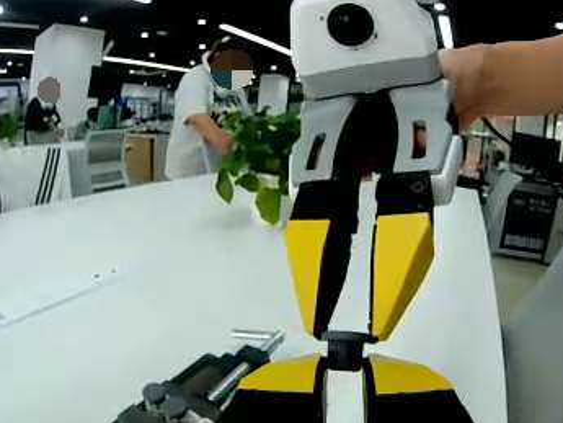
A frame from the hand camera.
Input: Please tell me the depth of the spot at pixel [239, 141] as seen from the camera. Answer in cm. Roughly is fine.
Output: Roughly 81 cm.
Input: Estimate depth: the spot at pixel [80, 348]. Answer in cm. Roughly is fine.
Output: About 35 cm.
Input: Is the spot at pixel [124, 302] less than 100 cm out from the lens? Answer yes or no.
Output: yes
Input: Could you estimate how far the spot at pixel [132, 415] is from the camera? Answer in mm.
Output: 217 mm.
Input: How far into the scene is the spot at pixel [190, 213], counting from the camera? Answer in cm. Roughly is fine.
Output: Around 94 cm.
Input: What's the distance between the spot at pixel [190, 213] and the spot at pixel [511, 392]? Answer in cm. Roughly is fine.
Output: Roughly 85 cm in a straight line.
